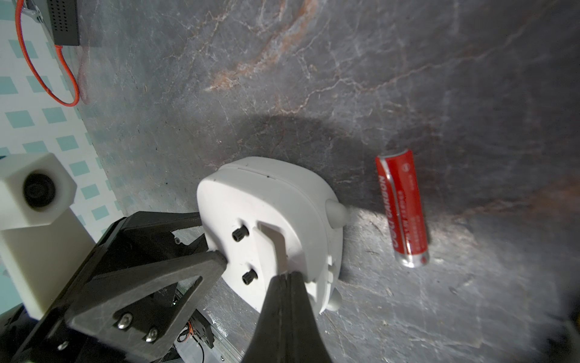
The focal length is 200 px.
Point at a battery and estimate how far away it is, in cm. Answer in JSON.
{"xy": [403, 207], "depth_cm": 8.2}
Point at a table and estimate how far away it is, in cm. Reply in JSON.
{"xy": [408, 78], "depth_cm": 7.7}
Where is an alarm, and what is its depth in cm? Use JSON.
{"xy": [266, 204], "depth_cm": 9.6}
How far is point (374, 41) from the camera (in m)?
0.080
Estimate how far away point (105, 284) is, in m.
0.114
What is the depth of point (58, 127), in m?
0.455
